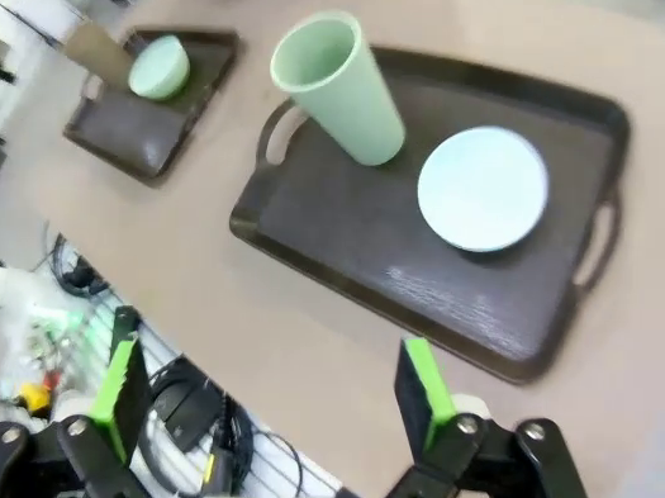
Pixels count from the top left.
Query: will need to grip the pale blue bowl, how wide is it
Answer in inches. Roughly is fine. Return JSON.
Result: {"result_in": 4}
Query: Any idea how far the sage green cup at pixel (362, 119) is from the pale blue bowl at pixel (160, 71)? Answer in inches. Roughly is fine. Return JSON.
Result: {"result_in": 17}
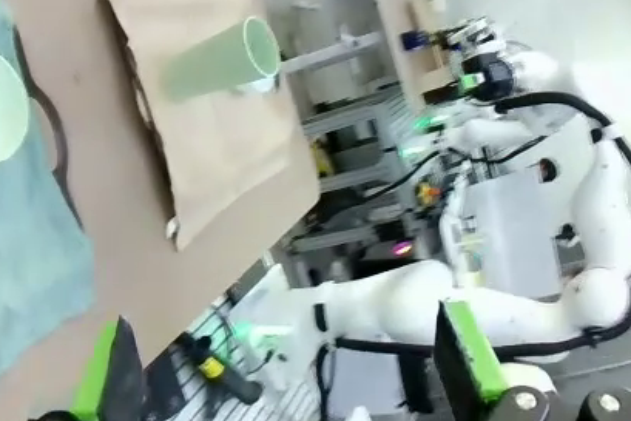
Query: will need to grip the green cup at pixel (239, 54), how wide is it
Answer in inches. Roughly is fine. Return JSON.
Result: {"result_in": 3}
